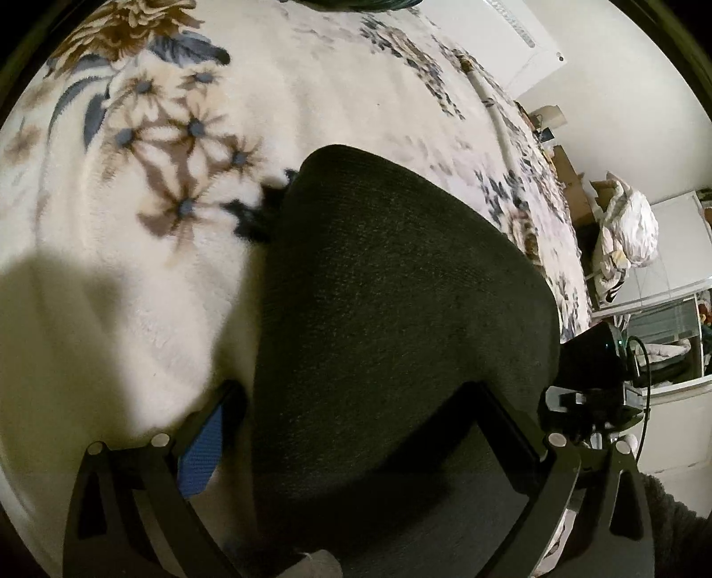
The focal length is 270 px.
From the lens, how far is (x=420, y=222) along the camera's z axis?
10.2cm

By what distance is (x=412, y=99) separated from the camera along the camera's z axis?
7.59 inches

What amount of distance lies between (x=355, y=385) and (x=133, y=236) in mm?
87

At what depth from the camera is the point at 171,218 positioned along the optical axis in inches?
2.93

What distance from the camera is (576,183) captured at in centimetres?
111.6

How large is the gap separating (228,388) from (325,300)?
0.136 feet

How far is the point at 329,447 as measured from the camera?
71 millimetres

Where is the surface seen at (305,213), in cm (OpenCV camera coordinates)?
(-1.7, -3.0, 8.6)

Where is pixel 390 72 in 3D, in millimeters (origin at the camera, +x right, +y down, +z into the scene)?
(31, -218, 186)

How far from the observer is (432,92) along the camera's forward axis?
0.229 m

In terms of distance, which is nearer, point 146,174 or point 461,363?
point 146,174

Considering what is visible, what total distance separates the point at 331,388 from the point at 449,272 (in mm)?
66

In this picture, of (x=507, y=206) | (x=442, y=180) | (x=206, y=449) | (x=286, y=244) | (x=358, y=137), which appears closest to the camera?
(x=206, y=449)

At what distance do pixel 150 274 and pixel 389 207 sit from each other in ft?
0.281

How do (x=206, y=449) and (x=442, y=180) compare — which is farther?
(x=442, y=180)

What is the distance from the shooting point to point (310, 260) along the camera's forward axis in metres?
0.082

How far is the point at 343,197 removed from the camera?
0.087m
